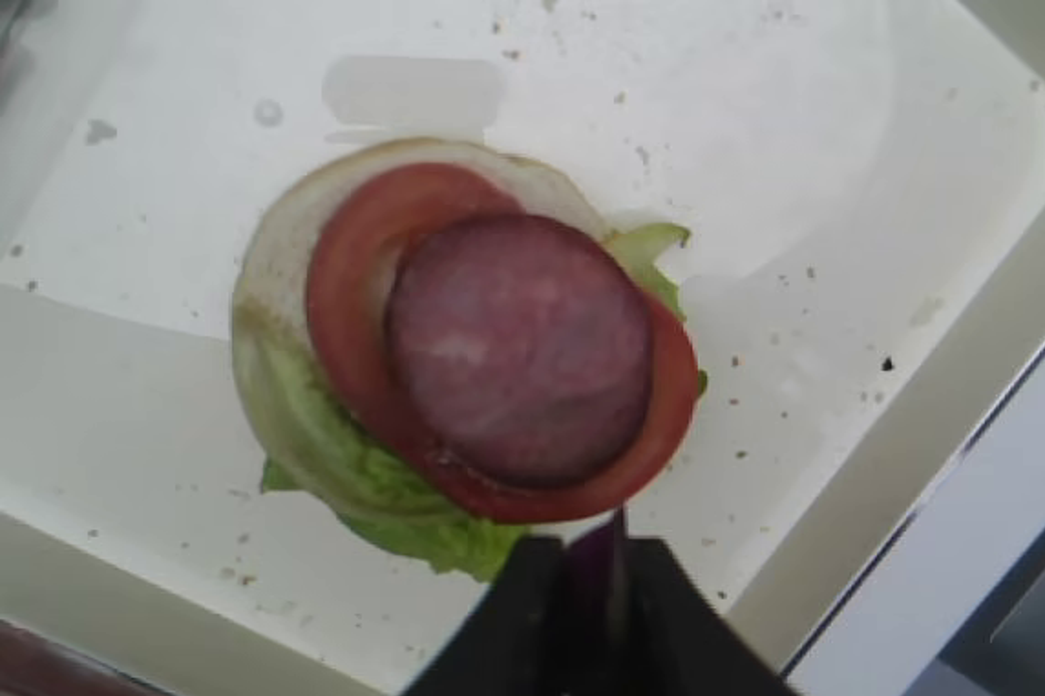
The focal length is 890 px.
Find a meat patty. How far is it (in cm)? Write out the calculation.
Position in the image: (517, 329)
Edges: (518, 216), (518, 485)
Size in pixels = 485 - 216 = 269 px
Physical size ≈ 5.6 cm
Depth = focal length · physical size / size in pixels = 890 · 5.6 / 269 = 18.5 cm
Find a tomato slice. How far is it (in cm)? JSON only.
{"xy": [408, 201], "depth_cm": 18.7}
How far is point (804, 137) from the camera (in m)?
0.220
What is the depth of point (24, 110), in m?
0.191
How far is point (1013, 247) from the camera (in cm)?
23.8
